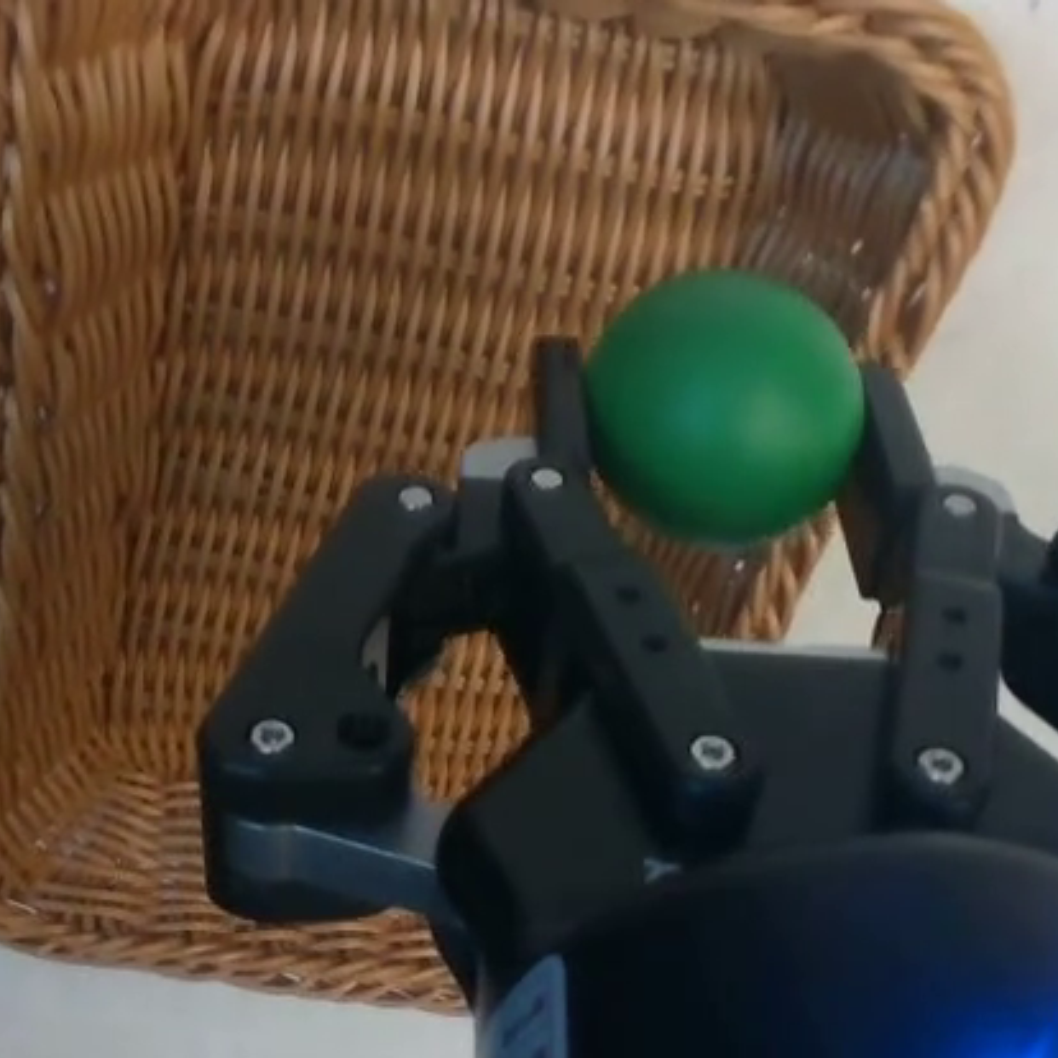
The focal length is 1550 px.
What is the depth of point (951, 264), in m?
0.31
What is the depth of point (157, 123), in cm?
33.4
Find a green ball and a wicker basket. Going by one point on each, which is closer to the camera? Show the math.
Green ball: at (721, 382), depth ≈ 19.9 cm
Wicker basket: at (284, 231), depth ≈ 35.5 cm
Depths: 19.9 < 35.5
Answer: green ball
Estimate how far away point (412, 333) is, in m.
0.37
